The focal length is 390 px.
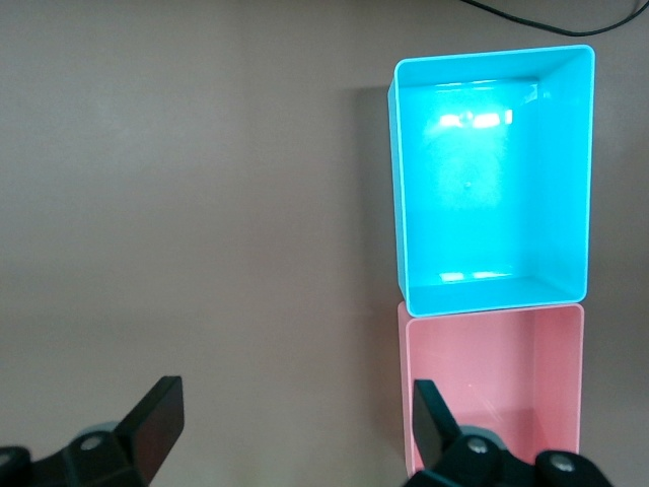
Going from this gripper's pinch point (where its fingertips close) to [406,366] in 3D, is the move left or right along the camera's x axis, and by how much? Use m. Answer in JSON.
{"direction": "right", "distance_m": 0.120}

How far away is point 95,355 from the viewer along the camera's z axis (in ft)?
2.013

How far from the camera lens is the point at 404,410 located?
0.635 meters

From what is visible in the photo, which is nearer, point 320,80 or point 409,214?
point 320,80

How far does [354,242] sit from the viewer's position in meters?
0.597

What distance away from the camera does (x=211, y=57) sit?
1.797ft

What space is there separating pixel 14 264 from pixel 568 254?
80.4cm

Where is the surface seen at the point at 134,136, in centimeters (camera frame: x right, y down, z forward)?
(-27.8, -15.7, 56.2)

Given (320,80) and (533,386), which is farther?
(533,386)

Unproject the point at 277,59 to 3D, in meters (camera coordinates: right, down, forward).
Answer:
(-0.070, -0.262, 0.551)

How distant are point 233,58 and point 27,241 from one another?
41.0 cm

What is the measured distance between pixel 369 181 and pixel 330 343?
0.260 metres

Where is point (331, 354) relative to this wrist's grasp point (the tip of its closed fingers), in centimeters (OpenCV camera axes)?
(1.7, 11.5, 46.1)

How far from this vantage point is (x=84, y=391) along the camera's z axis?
24.52 inches

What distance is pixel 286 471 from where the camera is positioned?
0.657 metres

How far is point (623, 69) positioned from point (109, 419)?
3.132 ft

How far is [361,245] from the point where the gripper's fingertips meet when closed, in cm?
44.3

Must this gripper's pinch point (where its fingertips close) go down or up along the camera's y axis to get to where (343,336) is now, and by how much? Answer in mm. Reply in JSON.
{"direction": "down", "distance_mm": 84}

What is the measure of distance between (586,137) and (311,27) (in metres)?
0.389

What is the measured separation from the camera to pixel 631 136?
22.90 inches

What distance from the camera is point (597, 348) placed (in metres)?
0.635

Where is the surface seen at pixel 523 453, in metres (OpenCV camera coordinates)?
(0.337, 0.356, 0.665)

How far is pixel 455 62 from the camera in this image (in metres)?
0.468

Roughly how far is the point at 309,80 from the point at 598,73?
42.1 centimetres
